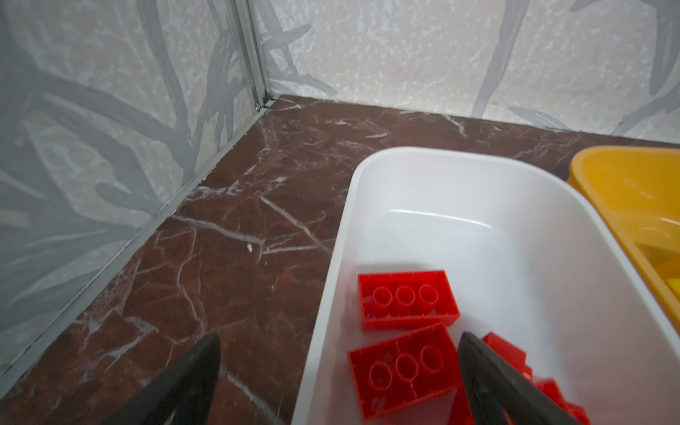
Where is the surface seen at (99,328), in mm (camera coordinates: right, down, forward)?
(-177, 81, 175)

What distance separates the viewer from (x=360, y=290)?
17.1cm

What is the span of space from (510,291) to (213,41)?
467 mm

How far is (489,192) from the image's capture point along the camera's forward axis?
216 millimetres

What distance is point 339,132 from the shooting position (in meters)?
0.344

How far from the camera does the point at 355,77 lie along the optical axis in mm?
414

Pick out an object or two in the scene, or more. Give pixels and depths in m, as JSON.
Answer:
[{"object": "red legos", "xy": [406, 299], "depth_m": 0.167}]

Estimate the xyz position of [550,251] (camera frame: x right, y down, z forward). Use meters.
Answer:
(0.161, 0.029, 0.180)

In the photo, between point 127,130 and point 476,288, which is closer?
point 476,288

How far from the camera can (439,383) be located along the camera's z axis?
0.138 metres

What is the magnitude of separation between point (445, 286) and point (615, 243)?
10.0cm

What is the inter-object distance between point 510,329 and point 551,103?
0.367m

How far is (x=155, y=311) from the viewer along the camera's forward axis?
18.4cm

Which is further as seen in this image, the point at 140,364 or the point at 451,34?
the point at 451,34

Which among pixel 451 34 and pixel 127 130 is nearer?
pixel 127 130

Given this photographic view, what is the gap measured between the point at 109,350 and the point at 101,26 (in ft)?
0.895

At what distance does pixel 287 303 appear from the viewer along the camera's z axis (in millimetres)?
187

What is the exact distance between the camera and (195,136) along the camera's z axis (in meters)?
0.352
